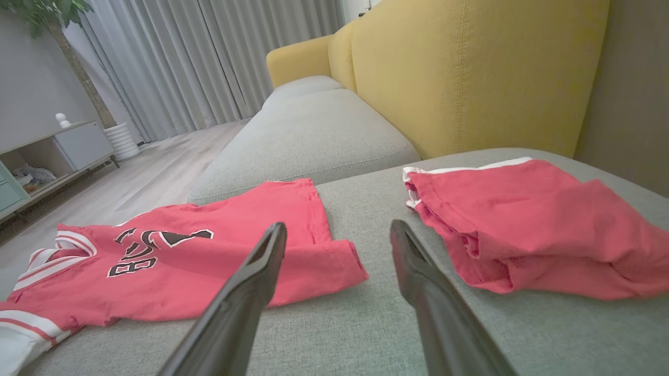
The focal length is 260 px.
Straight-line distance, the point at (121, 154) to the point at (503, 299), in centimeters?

I get 357.6 centimeters.

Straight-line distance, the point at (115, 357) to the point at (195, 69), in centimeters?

I get 379.6 centimeters.

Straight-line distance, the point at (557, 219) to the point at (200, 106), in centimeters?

I get 393.2 centimeters.

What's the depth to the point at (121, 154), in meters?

2.719 meters or so.

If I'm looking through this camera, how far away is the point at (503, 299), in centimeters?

Depth: 17.3 centimeters.

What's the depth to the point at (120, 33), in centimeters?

Roughly 283.9 centimeters.

